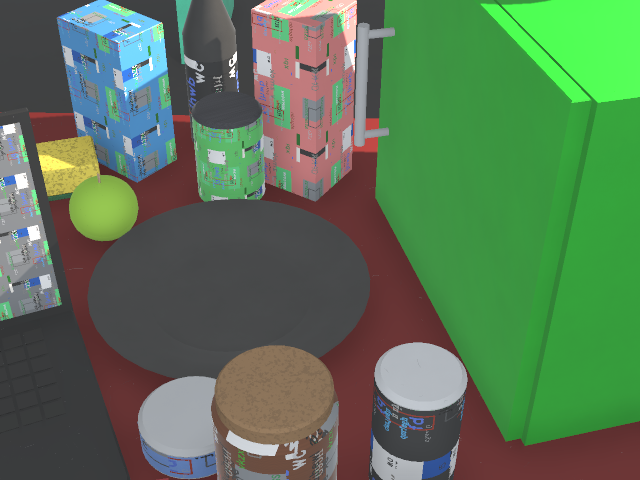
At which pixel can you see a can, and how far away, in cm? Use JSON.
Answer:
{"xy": [416, 413], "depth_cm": 64.7}

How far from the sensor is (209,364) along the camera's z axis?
0.826 metres

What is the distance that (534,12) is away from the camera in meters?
0.676

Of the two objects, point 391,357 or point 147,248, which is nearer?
point 391,357

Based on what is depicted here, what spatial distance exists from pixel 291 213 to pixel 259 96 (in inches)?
5.12

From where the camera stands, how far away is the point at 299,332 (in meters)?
0.865

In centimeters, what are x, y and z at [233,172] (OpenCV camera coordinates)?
(-9.1, -7.1, 99.1)

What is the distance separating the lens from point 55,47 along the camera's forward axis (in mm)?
3026

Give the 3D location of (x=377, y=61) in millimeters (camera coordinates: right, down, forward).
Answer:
(181, -562, 2962)

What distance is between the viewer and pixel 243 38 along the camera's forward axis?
3.084m

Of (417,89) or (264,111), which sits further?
(264,111)

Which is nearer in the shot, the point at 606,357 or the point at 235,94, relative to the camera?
the point at 606,357

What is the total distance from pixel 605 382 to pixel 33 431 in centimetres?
46.2

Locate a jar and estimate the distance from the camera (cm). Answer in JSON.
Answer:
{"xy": [275, 417], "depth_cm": 61.8}

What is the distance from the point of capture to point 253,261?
3.117ft

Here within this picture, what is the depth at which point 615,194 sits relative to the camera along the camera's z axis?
2.049 feet

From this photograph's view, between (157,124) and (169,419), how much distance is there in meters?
0.415

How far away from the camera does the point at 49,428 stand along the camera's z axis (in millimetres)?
767

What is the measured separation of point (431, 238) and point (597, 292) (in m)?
0.222
